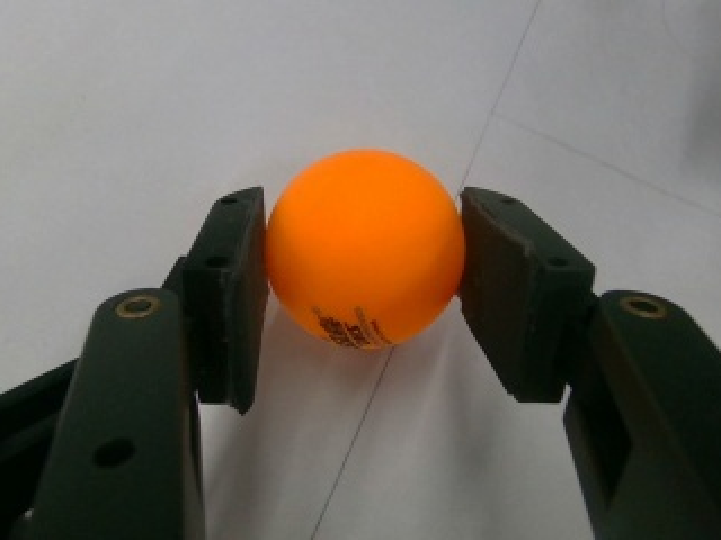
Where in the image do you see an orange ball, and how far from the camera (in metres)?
(366, 250), 0.077 metres

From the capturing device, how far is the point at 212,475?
104 mm

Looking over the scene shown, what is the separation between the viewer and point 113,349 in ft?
0.206

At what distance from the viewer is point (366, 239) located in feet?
0.252

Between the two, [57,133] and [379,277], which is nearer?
[379,277]

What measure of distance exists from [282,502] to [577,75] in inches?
6.54

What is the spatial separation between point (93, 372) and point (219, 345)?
0.071 feet

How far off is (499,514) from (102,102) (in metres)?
0.150

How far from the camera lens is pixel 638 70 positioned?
18.1cm

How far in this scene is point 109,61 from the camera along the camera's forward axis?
143 millimetres

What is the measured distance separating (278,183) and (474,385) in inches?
2.95

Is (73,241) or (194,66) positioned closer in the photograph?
(73,241)

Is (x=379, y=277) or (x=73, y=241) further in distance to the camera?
(x=73, y=241)

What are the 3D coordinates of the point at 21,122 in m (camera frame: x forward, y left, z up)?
(0.130, 0.094, 0.041)

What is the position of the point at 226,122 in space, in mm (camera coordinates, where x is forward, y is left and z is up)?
(141, 39, 43)

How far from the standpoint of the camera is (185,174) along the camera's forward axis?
0.132m

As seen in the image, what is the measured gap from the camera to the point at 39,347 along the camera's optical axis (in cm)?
10.8

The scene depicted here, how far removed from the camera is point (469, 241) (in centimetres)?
10.1
